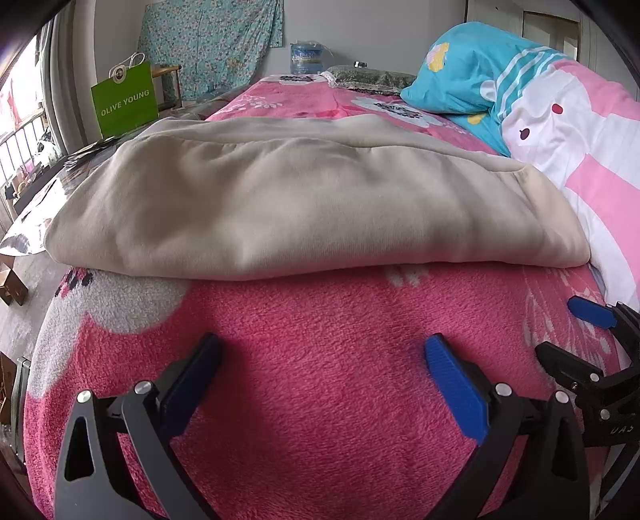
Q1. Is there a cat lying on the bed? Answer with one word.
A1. No

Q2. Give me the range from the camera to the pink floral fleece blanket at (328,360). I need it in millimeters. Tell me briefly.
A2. Roughly 109mm from the viewpoint.

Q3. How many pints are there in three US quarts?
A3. There are six US pints in three US quarts.

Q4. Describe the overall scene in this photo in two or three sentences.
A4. A bed covered with pink floral bedding fills most of the view, with a beige piece of fabric laid across it and a blue, pink and white cartoon-patterned cover at the right. Behind it are a green paper bag, a large blue-tinted water bottle and a teal floral cloth near a pale wall. Black gripper jaws with blue pads reach in from the bottom and right.

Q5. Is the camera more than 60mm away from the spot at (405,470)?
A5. yes

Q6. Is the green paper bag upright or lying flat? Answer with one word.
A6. Upright

